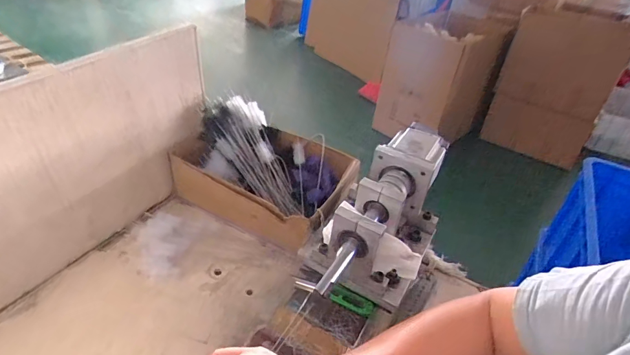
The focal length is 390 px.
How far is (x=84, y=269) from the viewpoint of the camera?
564 millimetres

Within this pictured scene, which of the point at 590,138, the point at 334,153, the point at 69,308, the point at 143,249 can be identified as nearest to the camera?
the point at 69,308

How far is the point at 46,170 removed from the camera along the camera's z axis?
0.496 meters

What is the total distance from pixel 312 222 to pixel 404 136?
0.628 ft

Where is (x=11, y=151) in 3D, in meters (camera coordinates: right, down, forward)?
(-0.357, -0.031, 0.453)

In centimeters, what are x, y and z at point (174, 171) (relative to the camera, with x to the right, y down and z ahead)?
(-24.0, -0.9, 66.1)

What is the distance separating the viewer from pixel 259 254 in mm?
620

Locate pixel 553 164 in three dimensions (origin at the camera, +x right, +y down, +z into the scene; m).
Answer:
(1.421, -0.075, 2.297)

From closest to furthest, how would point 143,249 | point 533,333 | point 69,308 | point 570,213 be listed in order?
point 533,333, point 69,308, point 143,249, point 570,213

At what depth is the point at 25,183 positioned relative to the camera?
0.480 metres

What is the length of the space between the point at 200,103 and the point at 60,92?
0.239 meters

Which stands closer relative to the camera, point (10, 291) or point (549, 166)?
point (10, 291)

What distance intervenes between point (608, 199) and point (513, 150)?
57.62 inches

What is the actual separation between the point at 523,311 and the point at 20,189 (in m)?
0.568

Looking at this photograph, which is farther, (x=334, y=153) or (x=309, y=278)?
(x=334, y=153)

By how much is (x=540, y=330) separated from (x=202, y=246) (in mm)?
474

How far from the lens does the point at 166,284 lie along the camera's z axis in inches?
21.92

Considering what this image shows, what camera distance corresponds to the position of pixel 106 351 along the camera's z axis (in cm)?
47.0

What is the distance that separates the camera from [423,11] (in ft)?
8.675

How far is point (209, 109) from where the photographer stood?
2.257 feet

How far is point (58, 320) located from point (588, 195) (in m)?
0.949

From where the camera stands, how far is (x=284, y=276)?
0.591 metres

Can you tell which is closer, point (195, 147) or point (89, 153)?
point (89, 153)
